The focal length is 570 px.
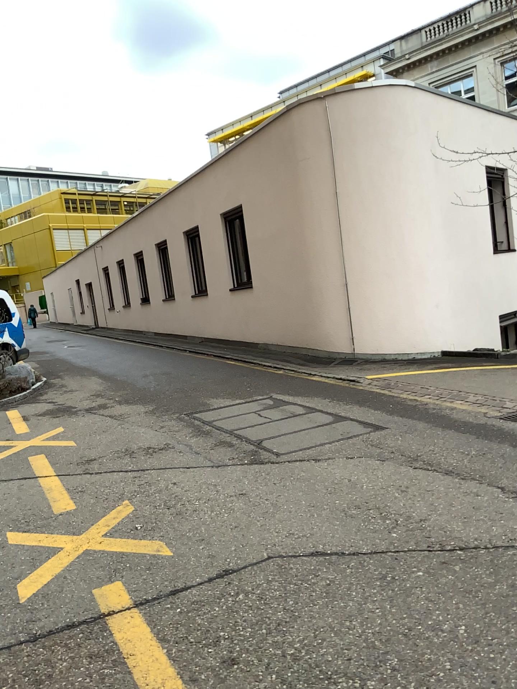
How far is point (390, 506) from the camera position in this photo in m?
3.51

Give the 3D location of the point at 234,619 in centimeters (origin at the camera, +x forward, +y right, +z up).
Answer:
(248, -10, -122)

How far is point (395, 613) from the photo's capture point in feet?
7.93

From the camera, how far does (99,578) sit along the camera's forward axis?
296cm

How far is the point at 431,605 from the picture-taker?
8.04 ft

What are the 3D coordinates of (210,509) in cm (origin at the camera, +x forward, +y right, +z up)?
(372, -31, -112)

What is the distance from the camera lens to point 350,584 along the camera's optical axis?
267 cm

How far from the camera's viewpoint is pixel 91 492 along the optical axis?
418 centimetres

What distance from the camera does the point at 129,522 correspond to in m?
3.56

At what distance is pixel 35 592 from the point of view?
2.83 metres

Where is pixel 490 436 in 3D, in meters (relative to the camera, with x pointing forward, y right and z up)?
(4.63, 1.89, -0.80)

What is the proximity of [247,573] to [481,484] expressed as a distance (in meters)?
1.73

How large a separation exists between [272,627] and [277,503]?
4.37 feet

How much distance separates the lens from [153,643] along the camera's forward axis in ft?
7.72

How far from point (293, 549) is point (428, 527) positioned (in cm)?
77
